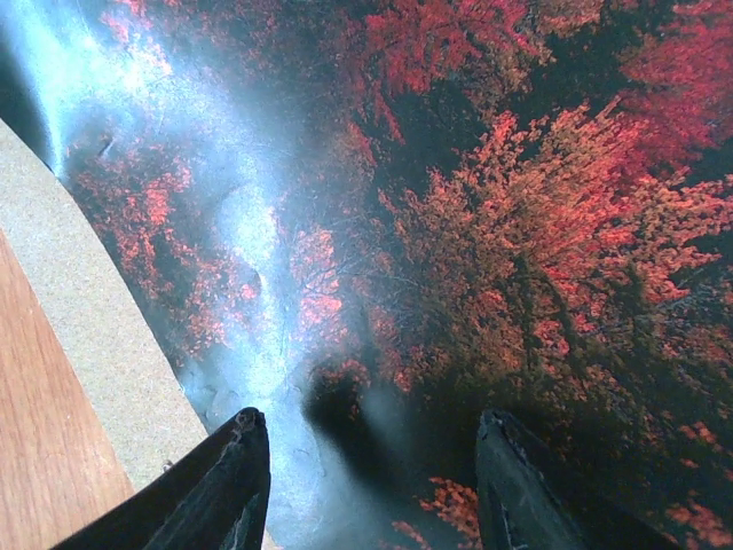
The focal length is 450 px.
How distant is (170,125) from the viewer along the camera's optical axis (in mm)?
114

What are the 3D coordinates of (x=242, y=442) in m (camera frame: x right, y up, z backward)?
(-0.022, -0.030, -0.078)

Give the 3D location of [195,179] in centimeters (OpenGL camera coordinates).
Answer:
(-4.3, 2.4, -11.3)

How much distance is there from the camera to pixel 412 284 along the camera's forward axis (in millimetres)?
98

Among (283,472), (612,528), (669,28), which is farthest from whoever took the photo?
(283,472)

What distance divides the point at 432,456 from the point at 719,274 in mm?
67

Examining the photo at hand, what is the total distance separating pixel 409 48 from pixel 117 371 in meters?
0.113

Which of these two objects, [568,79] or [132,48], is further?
[132,48]

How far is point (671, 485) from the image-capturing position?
85mm

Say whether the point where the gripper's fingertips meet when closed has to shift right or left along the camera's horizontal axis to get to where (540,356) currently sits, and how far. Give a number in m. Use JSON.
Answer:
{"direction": "right", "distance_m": 0.034}

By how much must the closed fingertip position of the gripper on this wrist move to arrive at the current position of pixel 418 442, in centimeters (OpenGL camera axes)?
(1.0, -0.5, -0.4)

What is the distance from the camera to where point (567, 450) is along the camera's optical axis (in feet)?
0.295

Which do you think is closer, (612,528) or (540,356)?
(612,528)

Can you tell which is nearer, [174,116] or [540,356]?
[540,356]

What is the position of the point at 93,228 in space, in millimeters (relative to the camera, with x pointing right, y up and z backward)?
(-76, 12, -124)

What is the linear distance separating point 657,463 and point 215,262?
0.106 metres

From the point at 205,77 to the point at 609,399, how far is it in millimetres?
117

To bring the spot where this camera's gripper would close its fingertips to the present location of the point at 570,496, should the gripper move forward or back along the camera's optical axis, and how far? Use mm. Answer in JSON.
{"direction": "back", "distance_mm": 37}

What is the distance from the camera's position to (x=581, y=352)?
0.291 ft

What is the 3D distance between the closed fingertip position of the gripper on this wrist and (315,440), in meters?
0.019

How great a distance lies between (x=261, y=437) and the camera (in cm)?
9.0

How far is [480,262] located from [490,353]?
0.75 inches

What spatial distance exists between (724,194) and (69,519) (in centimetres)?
18.7

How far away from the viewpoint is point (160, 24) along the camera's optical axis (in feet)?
0.372

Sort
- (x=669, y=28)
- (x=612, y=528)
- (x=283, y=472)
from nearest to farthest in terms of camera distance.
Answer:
(x=612, y=528), (x=669, y=28), (x=283, y=472)

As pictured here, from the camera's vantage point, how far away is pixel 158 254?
11.8cm

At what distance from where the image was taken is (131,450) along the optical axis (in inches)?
4.90
